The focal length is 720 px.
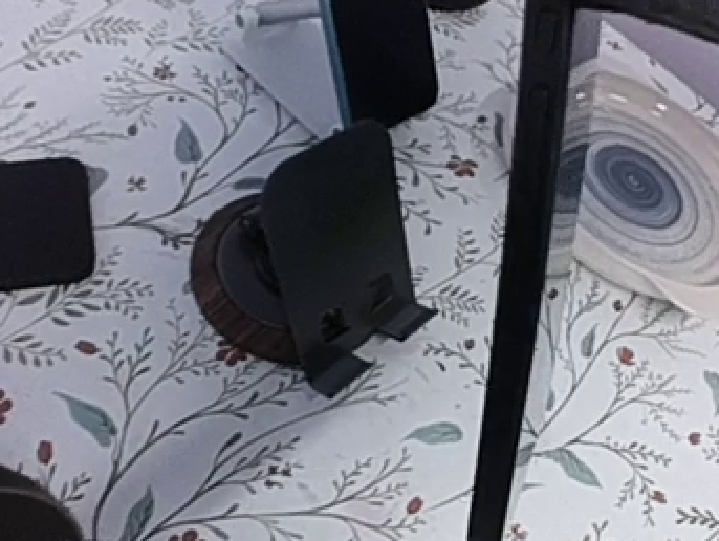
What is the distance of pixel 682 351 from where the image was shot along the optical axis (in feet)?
1.194

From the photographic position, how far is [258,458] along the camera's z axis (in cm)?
27.8

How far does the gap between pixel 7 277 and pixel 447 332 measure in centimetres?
20.3

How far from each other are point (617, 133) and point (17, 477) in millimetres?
410

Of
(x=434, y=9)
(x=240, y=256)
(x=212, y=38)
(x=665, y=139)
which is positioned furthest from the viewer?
(x=434, y=9)

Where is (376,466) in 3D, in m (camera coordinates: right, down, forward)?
(0.006, 0.081, 0.287)

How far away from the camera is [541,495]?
296 mm

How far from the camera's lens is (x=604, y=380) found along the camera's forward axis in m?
0.340

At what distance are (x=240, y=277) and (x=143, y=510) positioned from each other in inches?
4.33

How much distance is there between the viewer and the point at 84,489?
25.2cm

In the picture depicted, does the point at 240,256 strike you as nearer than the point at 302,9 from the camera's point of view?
Yes

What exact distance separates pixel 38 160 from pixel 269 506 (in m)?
0.198

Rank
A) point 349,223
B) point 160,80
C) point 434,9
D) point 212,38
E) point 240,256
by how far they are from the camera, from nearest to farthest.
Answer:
point 349,223 → point 240,256 → point 160,80 → point 212,38 → point 434,9

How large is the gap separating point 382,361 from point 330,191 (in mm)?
88

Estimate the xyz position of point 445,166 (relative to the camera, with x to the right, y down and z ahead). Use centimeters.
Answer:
(4.9, -5.9, 40.2)

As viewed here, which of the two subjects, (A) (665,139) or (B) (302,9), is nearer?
(B) (302,9)

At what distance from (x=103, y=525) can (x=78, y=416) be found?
4.6 centimetres

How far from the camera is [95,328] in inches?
11.50

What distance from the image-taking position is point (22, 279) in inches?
11.42

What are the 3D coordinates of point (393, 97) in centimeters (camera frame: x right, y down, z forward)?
(1.7, -9.1, 37.0)

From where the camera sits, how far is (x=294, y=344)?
0.303 meters

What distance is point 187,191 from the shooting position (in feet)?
1.139

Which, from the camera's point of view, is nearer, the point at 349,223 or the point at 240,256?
the point at 349,223
